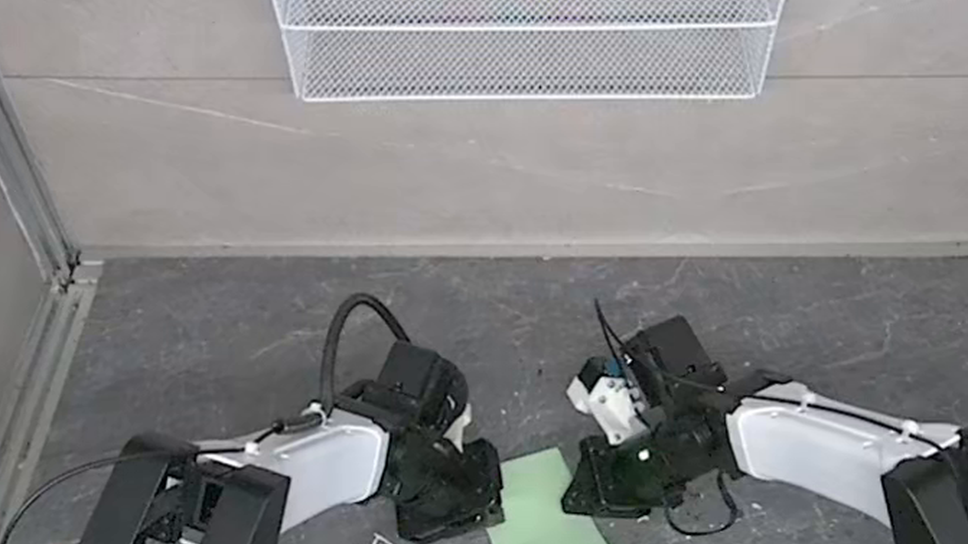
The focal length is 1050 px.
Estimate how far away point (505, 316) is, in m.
1.181
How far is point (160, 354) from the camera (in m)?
1.139
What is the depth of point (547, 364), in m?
1.134
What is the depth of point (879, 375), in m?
1.122
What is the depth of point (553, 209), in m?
1.237
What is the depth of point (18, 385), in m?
1.179
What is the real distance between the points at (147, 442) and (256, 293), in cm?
63.7
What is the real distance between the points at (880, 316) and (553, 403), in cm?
39.3
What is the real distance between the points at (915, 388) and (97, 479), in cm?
84.6
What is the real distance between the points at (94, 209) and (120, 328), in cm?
16.0
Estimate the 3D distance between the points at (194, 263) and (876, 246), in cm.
81.6
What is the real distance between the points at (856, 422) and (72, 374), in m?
0.827
